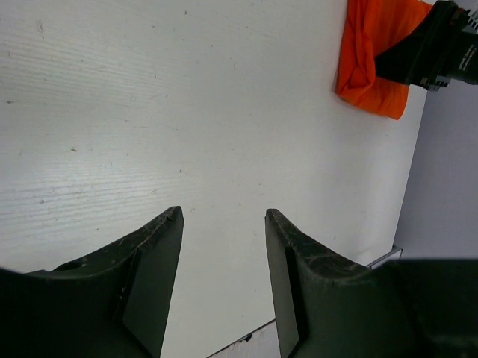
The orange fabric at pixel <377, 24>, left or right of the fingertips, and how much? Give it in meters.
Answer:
Right: 0.211 meters
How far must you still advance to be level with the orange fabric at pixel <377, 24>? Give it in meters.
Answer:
0.362 meters
